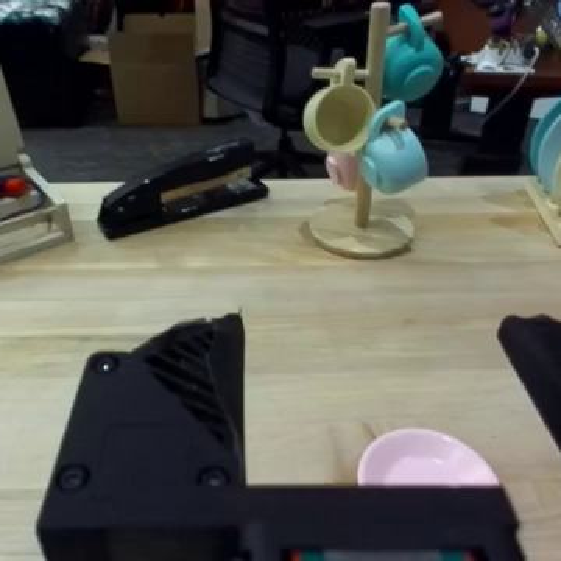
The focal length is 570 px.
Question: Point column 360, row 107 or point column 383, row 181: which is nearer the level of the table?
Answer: Point column 383, row 181

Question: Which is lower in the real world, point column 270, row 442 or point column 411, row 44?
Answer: Point column 270, row 442

